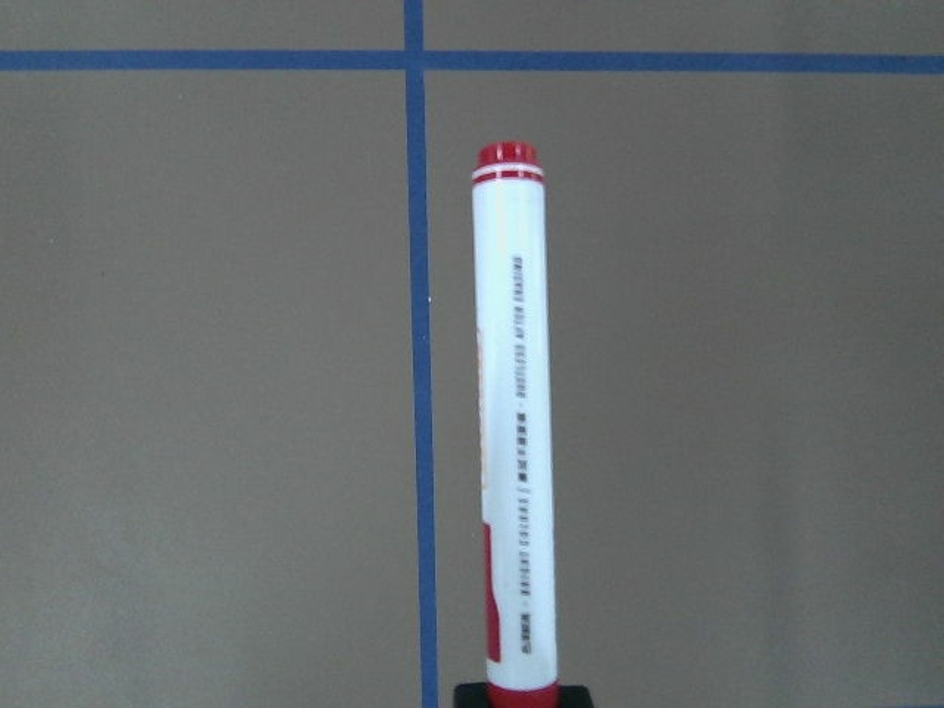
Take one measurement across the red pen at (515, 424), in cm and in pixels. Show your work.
Actual span ≈ 1.3 cm
Endpoints: (479, 426), (550, 424)
Span in pixels = sqrt((550 - 479)^2 + (426 - 424)^2) = 71 px
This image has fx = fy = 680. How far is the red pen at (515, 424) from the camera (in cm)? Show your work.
Distance from the camera = focal length * actual span / span in pixels = 680 * 1.3 / 71 = 12.5 cm
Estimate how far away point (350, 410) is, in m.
0.394
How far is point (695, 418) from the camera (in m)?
0.403
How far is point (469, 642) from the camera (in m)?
0.409
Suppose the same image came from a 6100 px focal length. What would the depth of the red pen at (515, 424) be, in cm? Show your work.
Distance from the camera = focal length * actual span / span in pixels = 6100 * 1.3 / 71 = 111.7 cm
